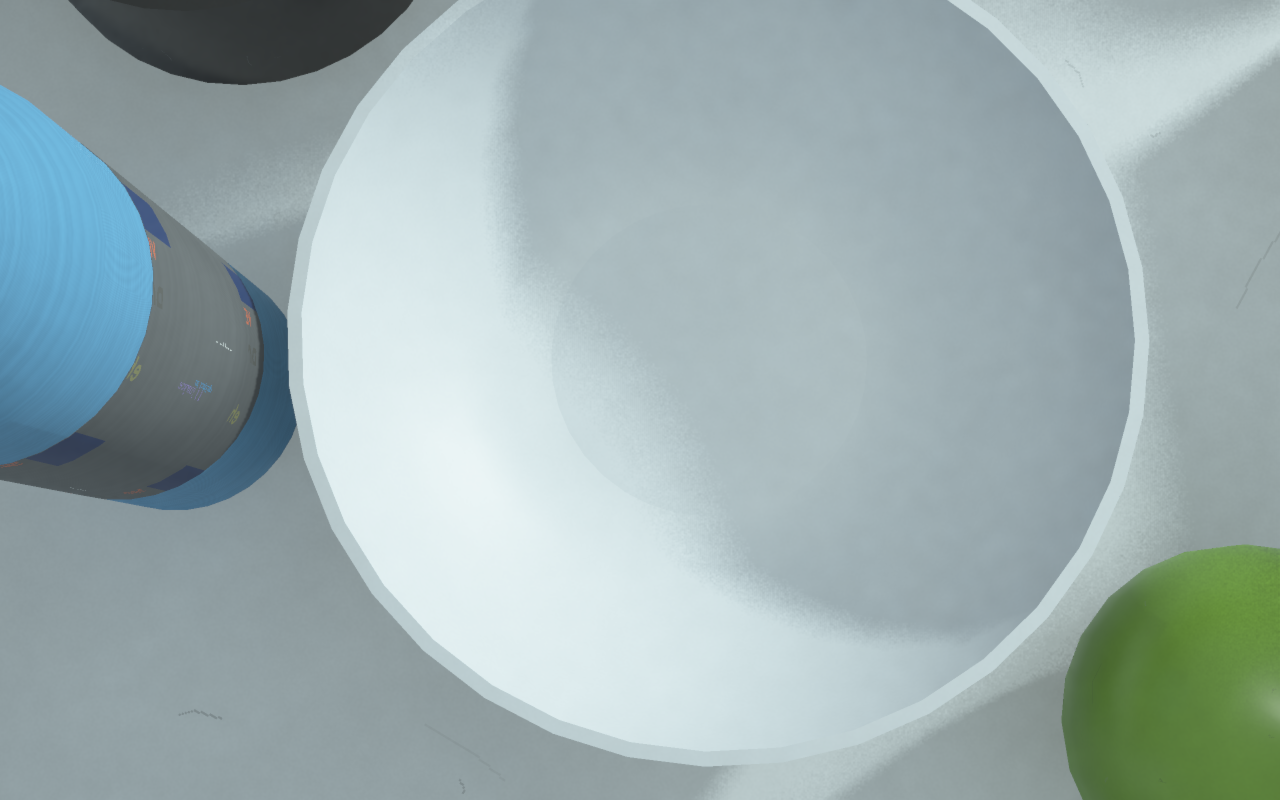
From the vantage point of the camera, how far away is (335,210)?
331 millimetres

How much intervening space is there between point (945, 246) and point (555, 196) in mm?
93

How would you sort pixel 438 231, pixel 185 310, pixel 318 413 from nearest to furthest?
1. pixel 185 310
2. pixel 318 413
3. pixel 438 231

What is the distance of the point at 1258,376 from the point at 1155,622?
9.0 cm

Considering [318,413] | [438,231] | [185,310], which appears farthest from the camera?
[438,231]

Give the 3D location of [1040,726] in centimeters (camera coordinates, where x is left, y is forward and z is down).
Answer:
(-9.3, 35.9, 7.6)

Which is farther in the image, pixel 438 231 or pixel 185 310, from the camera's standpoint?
pixel 438 231

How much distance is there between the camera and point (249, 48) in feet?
1.170

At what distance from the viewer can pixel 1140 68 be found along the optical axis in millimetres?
380

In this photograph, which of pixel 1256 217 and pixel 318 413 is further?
pixel 1256 217

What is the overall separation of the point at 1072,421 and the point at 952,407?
1.24 inches

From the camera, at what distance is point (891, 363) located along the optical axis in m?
0.366

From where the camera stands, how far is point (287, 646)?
0.362m

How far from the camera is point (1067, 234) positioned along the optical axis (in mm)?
339

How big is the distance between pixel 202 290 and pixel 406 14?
0.124 meters

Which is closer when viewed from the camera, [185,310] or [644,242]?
[185,310]

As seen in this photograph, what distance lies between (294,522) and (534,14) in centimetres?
13.1

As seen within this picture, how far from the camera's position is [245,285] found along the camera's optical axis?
335mm

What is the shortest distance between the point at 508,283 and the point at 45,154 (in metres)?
0.151

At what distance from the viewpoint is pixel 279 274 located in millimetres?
374

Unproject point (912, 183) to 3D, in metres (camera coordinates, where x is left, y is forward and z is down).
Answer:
(-0.064, 0.362, -0.051)

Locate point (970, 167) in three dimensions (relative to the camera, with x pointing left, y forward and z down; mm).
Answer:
(-76, 353, -53)

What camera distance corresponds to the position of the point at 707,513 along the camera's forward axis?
362 mm
